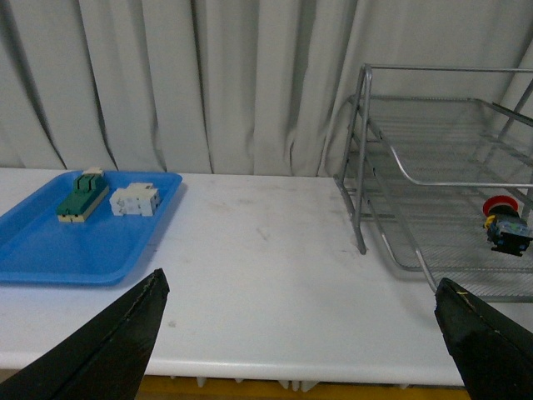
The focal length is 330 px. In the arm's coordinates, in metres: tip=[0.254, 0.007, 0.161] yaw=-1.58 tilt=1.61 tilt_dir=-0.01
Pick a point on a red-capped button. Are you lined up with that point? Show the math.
Red-capped button: at (504, 227)
Spot straight below the gripper: below the image
Gap right in the image ~ 0.272 m
Gap up in the image ~ 0.247 m
Image right, in the arm's axes = (cos(yaw), sin(yaw)) = (cos(-1.58), sin(-1.58)) = (-0.009, -1.000)
Image up, in the arm's axes = (-sin(yaw), cos(yaw)) = (1.000, -0.009)
Move = gap right * image right + gap up * image up = 0.272 * (-0.009, -1.000) + 0.247 * (1.000, -0.009) = (0.245, -0.274) m
Target = tip + move = (0.254, 0.007) + (0.245, -0.274) = (0.499, -0.267) m
Length of the move = sqrt(0.245**2 + (-0.274)**2) = 0.368 m
Lined up (within 0.02 m)? 0.368 >= 0.02, so no
